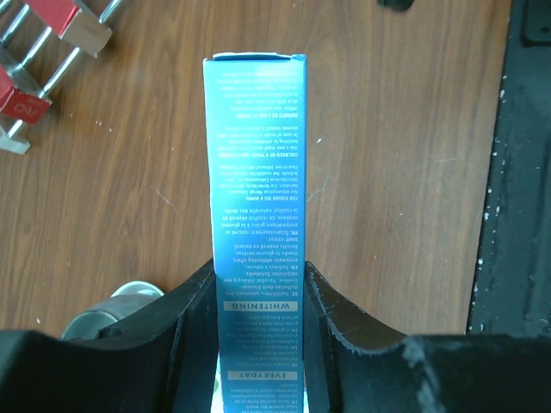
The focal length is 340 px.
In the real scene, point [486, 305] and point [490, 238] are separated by 6.0 cm, point to point.
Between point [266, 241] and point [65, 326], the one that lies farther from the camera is point [65, 326].
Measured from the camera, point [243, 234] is 11.8 cm away.
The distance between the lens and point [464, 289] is 30.4 cm.
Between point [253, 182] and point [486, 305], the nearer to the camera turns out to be point [253, 182].
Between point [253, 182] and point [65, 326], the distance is 43.8 cm.
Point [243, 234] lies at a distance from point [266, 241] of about 0.8 cm.
